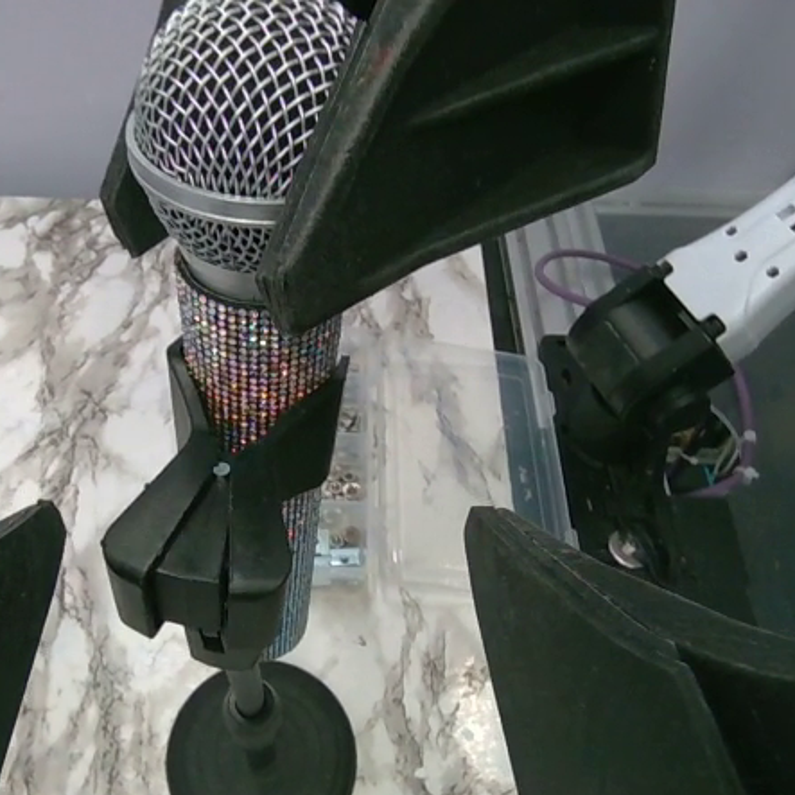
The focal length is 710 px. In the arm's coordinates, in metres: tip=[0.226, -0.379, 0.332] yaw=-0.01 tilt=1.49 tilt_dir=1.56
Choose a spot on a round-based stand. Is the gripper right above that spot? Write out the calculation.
Round-based stand: at (262, 781)
Spot straight below the gripper: (267, 527)
Offset right in the picture ≈ -0.019 m
Offset up in the picture ≈ 0.001 m
Picture right, in the arm's axes = (cos(yaw), sin(yaw)) = (cos(-0.01), sin(-0.01)) = (1.000, -0.010)
Picture up, in the arm's axes = (-sin(yaw), cos(yaw)) = (0.010, 1.000)
Move = offset right × picture right + offset up × picture up = -0.019 × (1.000, -0.010) + 0.001 × (0.010, 1.000) = (-0.019, 0.001) m
New position = tip + move = (0.226, -0.379) + (-0.019, 0.001) = (0.207, -0.378) m
Length of the move = √((-0.019)² + 0.001²) = 0.019 m
Lined up (within 0.02 m)? 0.019 < 0.02, so yes
